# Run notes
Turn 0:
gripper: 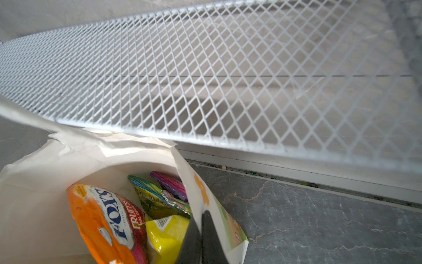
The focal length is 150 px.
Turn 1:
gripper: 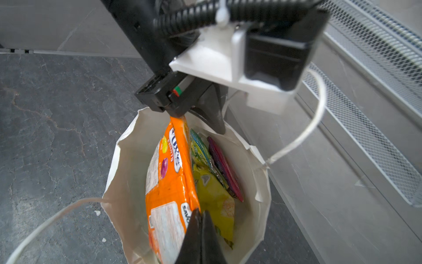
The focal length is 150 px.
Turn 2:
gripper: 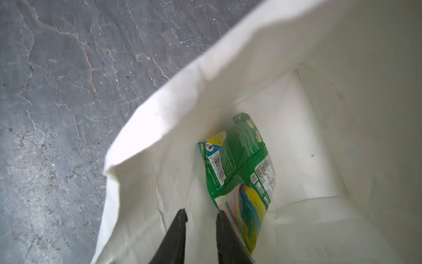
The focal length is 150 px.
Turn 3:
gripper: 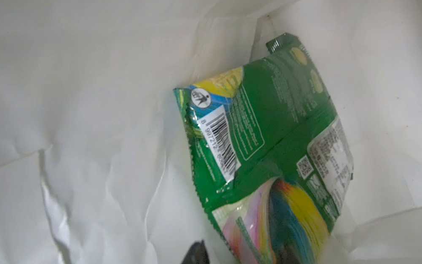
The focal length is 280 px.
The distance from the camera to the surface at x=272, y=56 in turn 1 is 6.7 cm.
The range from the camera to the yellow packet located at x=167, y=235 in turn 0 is 14.7 cm.
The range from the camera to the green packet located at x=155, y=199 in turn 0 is 21.1 cm.
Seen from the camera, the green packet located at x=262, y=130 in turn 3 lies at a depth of 16.0 cm.
